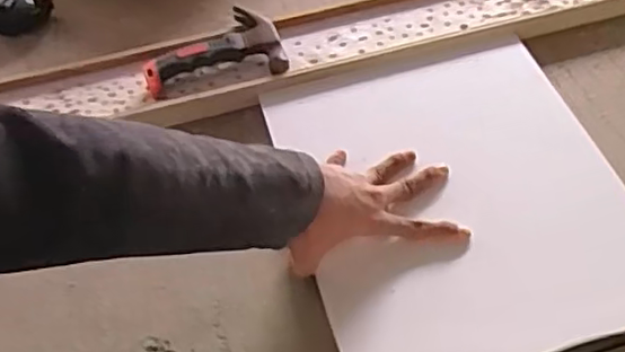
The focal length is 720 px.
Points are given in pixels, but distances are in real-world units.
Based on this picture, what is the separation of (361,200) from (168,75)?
12.43 inches

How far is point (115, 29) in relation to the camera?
37.09 inches

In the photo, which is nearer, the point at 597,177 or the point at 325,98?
the point at 597,177

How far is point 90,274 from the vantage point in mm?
692

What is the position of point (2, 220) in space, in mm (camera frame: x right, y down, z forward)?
(-166, 24, 397)

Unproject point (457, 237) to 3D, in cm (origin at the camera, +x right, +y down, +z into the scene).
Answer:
(13.3, 5.6, 64.9)

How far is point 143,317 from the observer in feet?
2.158

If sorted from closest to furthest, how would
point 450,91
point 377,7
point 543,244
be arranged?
point 543,244 < point 450,91 < point 377,7

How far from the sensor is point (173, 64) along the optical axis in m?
0.823

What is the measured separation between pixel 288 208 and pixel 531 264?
0.751 ft

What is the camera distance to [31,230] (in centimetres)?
41.6

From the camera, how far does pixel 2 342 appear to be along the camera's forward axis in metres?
0.651

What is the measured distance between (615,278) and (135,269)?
0.436 meters

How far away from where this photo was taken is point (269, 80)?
0.805 m

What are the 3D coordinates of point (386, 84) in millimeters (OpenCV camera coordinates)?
(82, -102, 793)

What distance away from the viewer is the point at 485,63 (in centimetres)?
79.6

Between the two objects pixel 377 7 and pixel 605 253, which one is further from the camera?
pixel 377 7

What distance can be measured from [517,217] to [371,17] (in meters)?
0.330

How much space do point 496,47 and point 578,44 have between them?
108 mm

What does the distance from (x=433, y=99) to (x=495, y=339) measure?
281 mm

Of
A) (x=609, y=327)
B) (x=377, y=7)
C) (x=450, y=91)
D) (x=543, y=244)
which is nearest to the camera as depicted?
(x=609, y=327)

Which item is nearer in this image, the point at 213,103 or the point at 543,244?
the point at 543,244

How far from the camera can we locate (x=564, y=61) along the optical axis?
2.672ft
